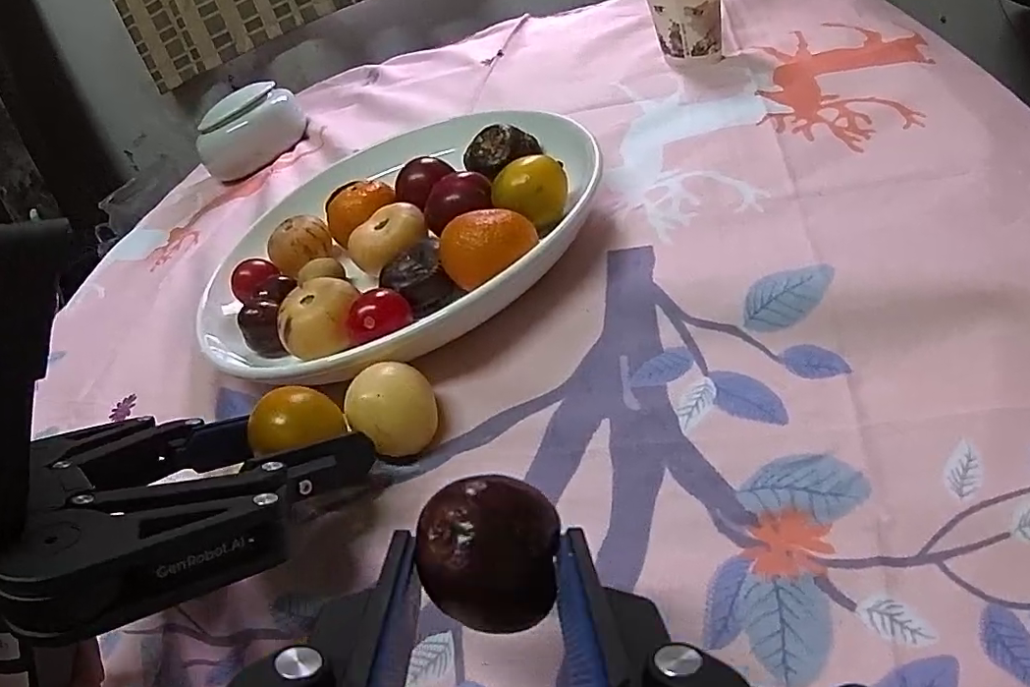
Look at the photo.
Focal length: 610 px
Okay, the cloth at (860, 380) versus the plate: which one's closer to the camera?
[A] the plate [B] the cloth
B
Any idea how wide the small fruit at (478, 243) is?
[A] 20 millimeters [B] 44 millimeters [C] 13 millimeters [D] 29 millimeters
B
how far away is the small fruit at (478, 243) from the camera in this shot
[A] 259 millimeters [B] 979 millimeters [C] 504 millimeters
A
